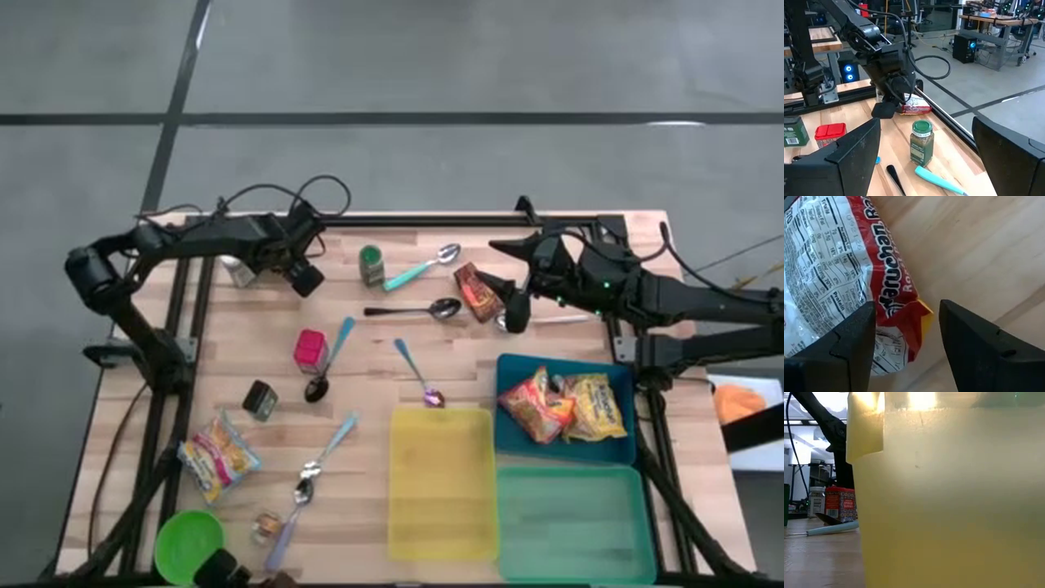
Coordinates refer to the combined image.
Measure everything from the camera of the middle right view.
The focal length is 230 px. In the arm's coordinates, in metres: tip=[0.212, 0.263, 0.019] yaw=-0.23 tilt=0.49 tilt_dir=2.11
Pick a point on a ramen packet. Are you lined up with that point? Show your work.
Ramen packet: pixel (823, 278)
Where the gripper would land: (912, 306)
Error right in the image ≈ -0.046 m
Error up in the image ≈ 0.015 m
Image right, in the arm's axes = (cos(yaw), sin(yaw)) = (cos(-0.23), sin(-0.23)) = (0.974, -0.228)
Image up, in the arm's axes = (-sin(yaw), cos(yaw)) = (0.228, 0.974)
Move = error right × image right + error up × image up = -0.046 × (0.974, -0.228) + 0.015 × (0.228, 0.974) = (-0.041, 0.025) m
Goal = tip + move = (0.212, 0.263) + (-0.041, 0.025) = (0.171, 0.288) m
Length of the move = √((-0.041)² + 0.025²) = 0.048 m
Lined up (within 0.02 m)? 0.048 ≥ 0.02, so no
